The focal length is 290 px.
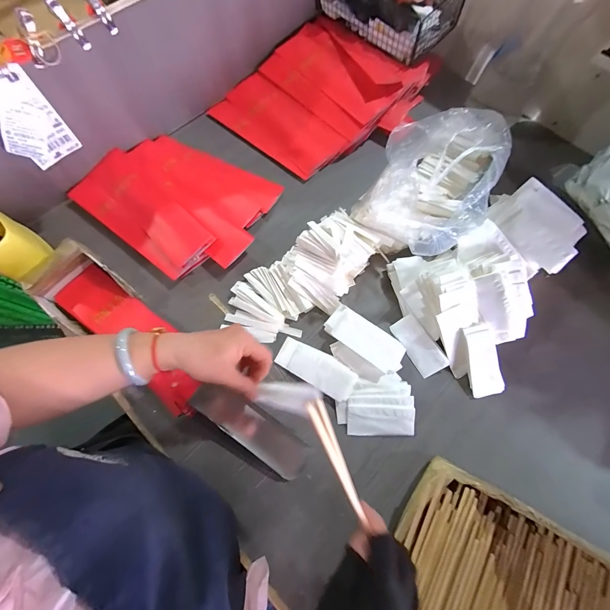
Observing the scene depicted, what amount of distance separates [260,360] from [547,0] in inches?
28.70

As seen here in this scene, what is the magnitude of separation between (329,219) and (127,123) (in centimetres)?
42.6

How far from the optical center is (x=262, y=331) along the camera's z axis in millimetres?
478

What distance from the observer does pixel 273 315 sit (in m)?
0.474

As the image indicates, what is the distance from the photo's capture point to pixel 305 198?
0.565 meters

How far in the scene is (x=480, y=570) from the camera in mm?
346

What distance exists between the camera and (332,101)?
1.957 feet

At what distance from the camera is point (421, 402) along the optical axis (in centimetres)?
44.9

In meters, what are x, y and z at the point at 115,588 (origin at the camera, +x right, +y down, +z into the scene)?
(-0.122, 0.182, 0.187)

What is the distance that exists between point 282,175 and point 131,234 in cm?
29.9

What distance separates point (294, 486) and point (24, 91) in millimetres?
678

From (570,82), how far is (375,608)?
0.862m

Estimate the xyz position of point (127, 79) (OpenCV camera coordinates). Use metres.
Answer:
(-0.303, -0.384, 0.498)

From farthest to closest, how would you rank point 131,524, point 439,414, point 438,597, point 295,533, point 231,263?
point 231,263 → point 439,414 → point 295,533 → point 438,597 → point 131,524

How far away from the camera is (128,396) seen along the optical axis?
442mm

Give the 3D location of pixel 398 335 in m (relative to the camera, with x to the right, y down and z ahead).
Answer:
(0.152, 0.050, 0.476)

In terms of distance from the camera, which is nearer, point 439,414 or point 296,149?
point 439,414

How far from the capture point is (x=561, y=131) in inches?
24.74

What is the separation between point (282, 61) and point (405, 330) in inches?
24.74

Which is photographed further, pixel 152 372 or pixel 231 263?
pixel 231 263

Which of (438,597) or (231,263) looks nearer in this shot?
(438,597)

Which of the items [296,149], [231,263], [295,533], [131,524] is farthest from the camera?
[296,149]

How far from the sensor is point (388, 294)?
0.503 m
